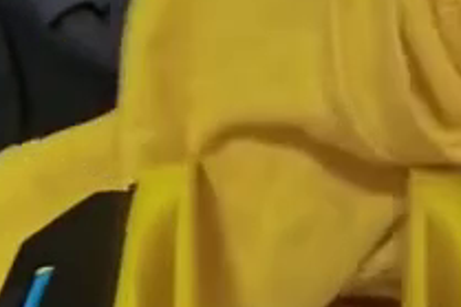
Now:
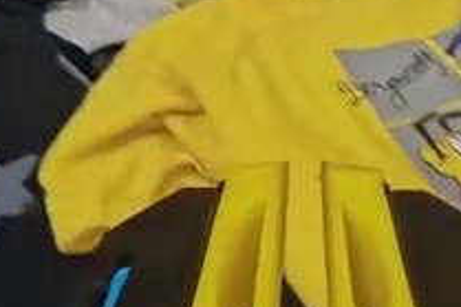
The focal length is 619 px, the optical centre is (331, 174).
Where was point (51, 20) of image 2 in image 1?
out of view
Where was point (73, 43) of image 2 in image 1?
out of view
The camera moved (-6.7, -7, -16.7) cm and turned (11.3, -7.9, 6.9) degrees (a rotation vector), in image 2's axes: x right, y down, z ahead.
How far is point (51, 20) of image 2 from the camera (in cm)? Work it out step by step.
In image 1: out of view, so can't triangulate
Depth by eye: about 53.3 cm
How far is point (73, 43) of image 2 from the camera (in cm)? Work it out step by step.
In image 1: out of view, so can't triangulate
Depth by eye: about 52.5 cm
